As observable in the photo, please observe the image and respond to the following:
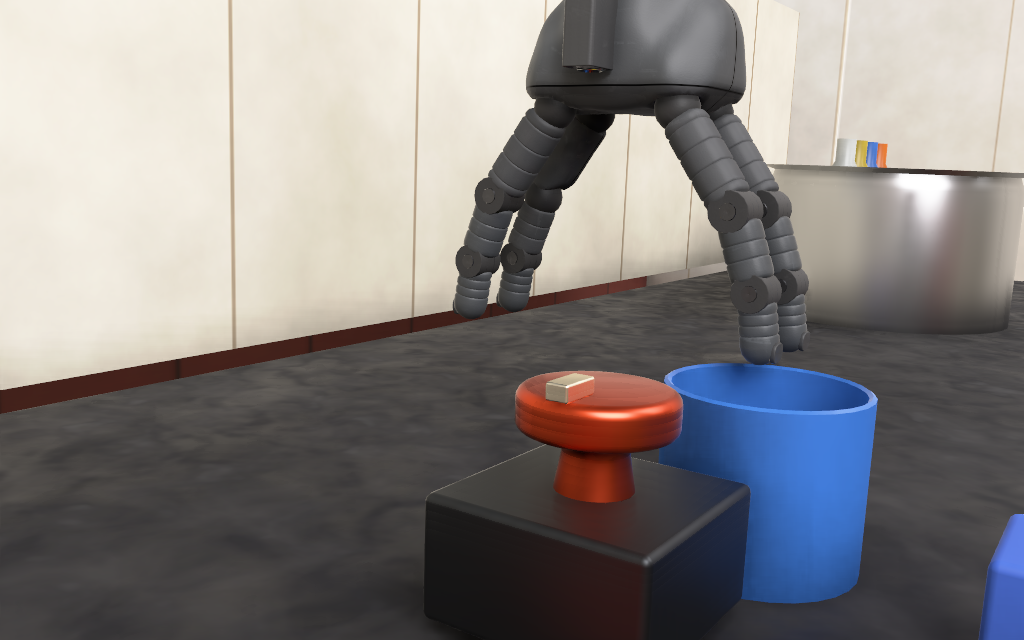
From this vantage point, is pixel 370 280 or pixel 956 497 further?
pixel 370 280

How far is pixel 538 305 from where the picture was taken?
1820 mm

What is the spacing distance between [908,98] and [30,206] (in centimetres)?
171.0

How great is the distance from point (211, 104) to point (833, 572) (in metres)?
0.50

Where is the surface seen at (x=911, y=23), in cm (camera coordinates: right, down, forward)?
(77.7, -57.7, 181.6)

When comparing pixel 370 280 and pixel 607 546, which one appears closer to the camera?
pixel 607 546

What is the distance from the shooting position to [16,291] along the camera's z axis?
0.54 metres

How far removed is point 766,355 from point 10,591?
0.29m

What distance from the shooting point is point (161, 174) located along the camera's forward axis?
2.013ft

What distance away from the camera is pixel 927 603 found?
1.115 feet

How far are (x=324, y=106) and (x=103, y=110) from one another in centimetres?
18.7

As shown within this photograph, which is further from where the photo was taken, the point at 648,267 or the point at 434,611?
the point at 648,267

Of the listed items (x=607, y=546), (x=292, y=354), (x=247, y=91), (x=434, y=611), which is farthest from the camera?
(x=292, y=354)

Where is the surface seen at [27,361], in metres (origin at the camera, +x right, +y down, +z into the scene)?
(-0.288, 0.025, 0.555)

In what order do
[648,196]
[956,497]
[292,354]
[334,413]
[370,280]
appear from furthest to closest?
[292,354] → [648,196] → [370,280] → [334,413] → [956,497]

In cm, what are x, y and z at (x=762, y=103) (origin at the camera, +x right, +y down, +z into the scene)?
(40.3, -34.8, 150.2)

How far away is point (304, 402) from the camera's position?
580 millimetres

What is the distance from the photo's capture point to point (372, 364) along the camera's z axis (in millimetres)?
693

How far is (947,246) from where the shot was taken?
35.69 inches

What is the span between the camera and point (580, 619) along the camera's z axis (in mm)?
268

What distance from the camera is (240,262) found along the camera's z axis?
676 mm

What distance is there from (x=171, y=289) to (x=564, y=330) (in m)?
0.36

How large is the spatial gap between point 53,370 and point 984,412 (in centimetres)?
59.7
